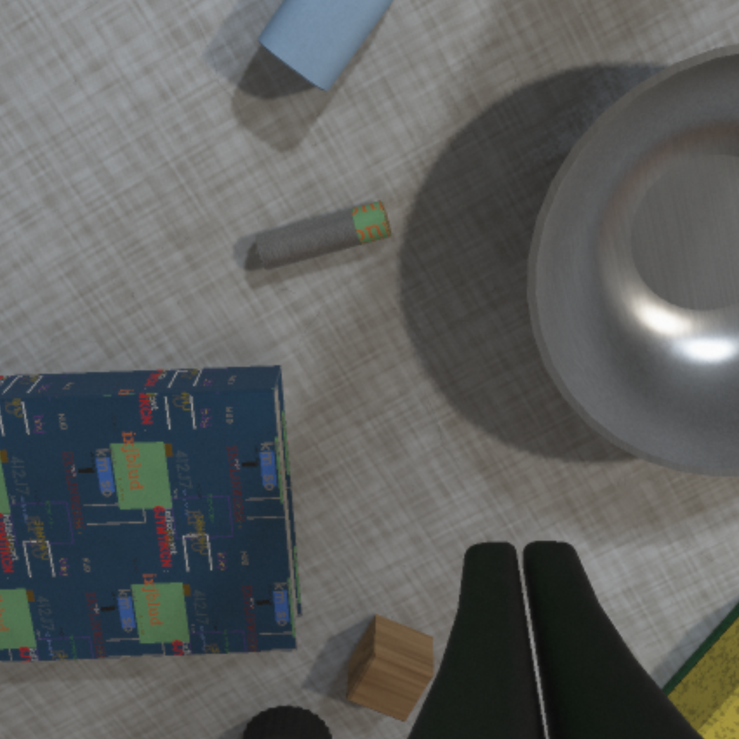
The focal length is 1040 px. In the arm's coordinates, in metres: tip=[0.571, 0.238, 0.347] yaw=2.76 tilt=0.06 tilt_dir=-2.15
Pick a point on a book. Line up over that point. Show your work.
Book: pixel (68, 513)
Where the gripper would land: (435, 123)
Offset right in the picture ≈ -0.149 m
Offset up in the picture ≈ -0.147 m
Picture right, in the arm's axes = (cos(yaw), sin(yaw)) = (cos(2.76), sin(2.76)) = (-0.928, 0.372)
Picture up, in the arm's axes = (-sin(yaw), cos(yaw)) = (-0.372, -0.928)
Move = offset right × picture right + offset up × picture up = -0.149 × (-0.928, 0.372) + (-0.147) × (-0.372, -0.928) = (0.193, 0.081) m
Goal = tip + move = (0.571, 0.238) + (0.193, 0.081) = (0.764, 0.319) m
Length of the move = √(0.193² + 0.081²) = 0.209 m
Lined up already (within 0.02 m)? 0.209 ≥ 0.02, so no
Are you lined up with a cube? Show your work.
Cube: pixel (390, 668)
Where the gripper would land: (435, 123)
Offset right in the picture ≈ -0.023 m
Offset up in the picture ≈ -0.224 m
Picture right, in the arm's axes = (cos(yaw), sin(yaw)) = (cos(2.76), sin(2.76)) = (-0.928, 0.372)
Picture up, in the arm's axes = (-sin(yaw), cos(yaw)) = (-0.372, -0.928)
Move = offset right × picture right + offset up × picture up = -0.023 × (-0.928, 0.372) + (-0.224) × (-0.372, -0.928) = (0.105, 0.199) m
Goal = tip + move = (0.571, 0.238) + (0.105, 0.199) = (0.676, 0.437) m
Length of the move = √(0.105² + 0.199²) = 0.225 m
Lined up (within 0.02 m)? 0.225 ≥ 0.02, so no
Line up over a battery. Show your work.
Battery: pixel (322, 235)
Where the gripper would land: (435, 123)
Offset right in the picture ≈ -0.043 m
Offset up in the picture ≈ -0.038 m
Picture right, in the arm's axes = (cos(yaw), sin(yaw)) = (cos(2.76), sin(2.76)) = (-0.928, 0.372)
Picture up, in the arm's axes = (-sin(yaw), cos(yaw)) = (-0.372, -0.928)
Move = offset right × picture right + offset up × picture up = -0.043 × (-0.928, 0.372) + (-0.038) × (-0.372, -0.928) = (0.054, 0.019) m
Goal = tip + move = (0.571, 0.238) + (0.054, 0.019) = (0.625, 0.257) m
Length of the move = √(0.054² + 0.019²) = 0.057 m
Lined up already (within 0.02 m)? 0.057 ≥ 0.02, so no
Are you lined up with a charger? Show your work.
Charger: pixel (332, 6)
Where the gripper would land: (435, 123)
Offset right in the picture ≈ -0.034 m
Offset up in the picture ≈ 0.045 m
Picture right, in the arm's axes = (cos(yaw), sin(yaw)) = (cos(2.76), sin(2.76)) = (-0.928, 0.372)
Picture up, in the arm's axes = (-sin(yaw), cos(yaw)) = (-0.372, -0.928)
Move = offset right × picture right + offset up × picture up = -0.034 × (-0.928, 0.372) + 0.045 × (-0.372, -0.928) = (0.015, -0.054) m
Goal = tip + move = (0.571, 0.238) + (0.015, -0.054) = (0.586, 0.184) m
Length of the move = √(0.015² + (-0.054)²) = 0.056 m
Lined up (within 0.02 m)? 0.056 ≥ 0.02, so no
